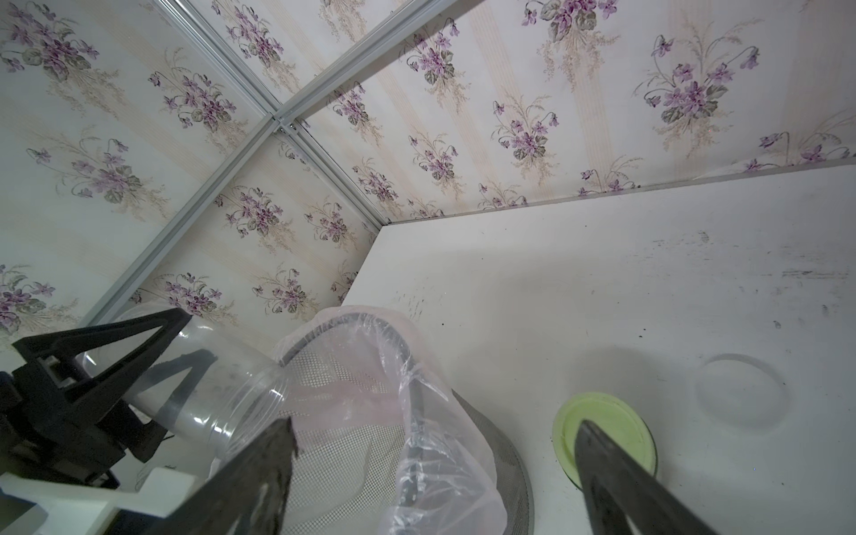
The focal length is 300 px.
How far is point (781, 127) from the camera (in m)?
0.409
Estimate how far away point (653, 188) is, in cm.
50.8
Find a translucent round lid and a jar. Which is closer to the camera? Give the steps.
Translucent round lid: pixel (741, 390), depth ≈ 31.4 cm
Jar: pixel (199, 384), depth ≈ 22.4 cm
Depths: 22.4 < 31.4
Answer: jar
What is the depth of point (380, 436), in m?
0.407
